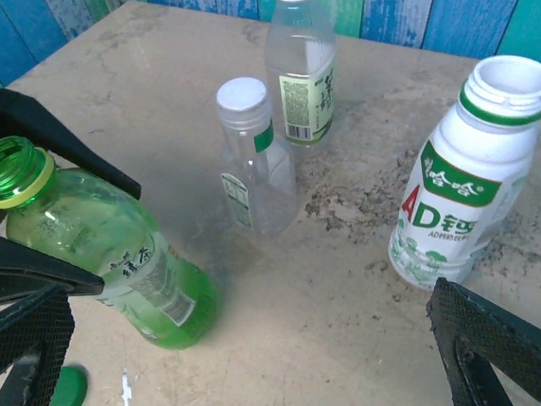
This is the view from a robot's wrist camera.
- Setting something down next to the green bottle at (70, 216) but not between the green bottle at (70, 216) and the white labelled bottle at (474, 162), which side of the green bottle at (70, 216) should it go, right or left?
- left
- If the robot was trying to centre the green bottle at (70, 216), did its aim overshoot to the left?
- no
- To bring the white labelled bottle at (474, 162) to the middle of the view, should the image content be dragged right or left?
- left
